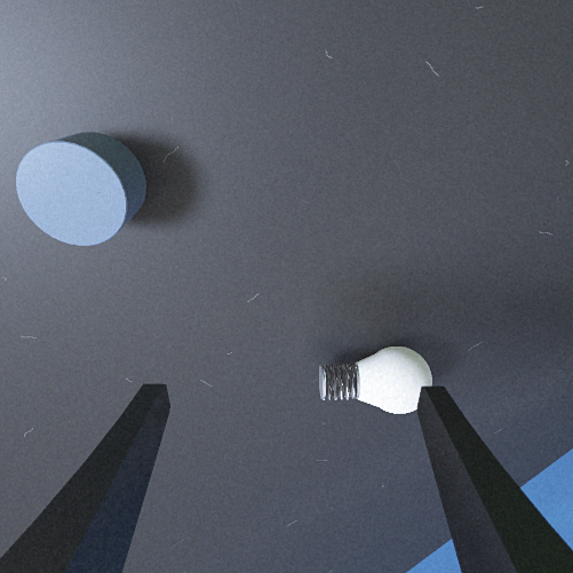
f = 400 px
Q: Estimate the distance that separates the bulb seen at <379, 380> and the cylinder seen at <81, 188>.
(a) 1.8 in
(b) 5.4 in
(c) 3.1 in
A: b
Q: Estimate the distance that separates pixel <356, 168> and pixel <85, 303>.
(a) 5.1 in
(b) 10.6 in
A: a
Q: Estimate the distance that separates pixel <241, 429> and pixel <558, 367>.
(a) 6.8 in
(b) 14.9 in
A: a
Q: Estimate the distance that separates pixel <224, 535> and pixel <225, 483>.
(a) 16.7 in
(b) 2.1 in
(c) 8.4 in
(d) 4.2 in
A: b
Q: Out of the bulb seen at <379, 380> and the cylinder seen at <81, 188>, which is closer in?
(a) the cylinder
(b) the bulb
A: a
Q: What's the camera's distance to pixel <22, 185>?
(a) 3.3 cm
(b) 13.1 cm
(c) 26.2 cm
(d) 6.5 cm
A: b
